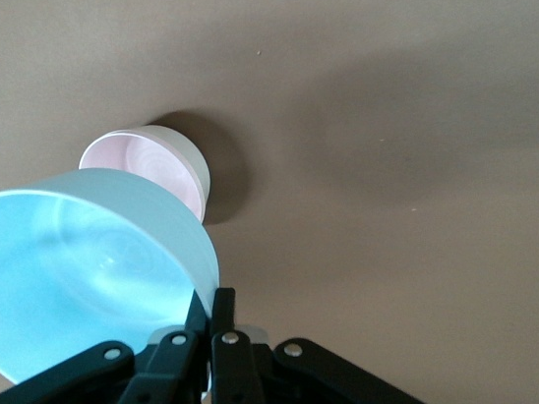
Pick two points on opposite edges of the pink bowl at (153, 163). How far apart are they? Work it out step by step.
True size ≈ 9.9 cm
Edges: (100, 137), (209, 185)
Size in pixels = √((209 − 100)² + (185 − 137)²) = 119 px
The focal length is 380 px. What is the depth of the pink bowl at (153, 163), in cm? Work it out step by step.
Distance = focal length × true size ÷ size in pixels = 380 × 9.9 ÷ 119 = 31.6 cm
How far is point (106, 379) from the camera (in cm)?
10.2
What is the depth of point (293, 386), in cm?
10.4
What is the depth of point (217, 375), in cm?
9.3
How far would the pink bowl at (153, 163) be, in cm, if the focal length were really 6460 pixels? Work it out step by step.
Distance = focal length × true size ÷ size in pixels = 6460 × 9.9 ÷ 119 = 537.4 cm
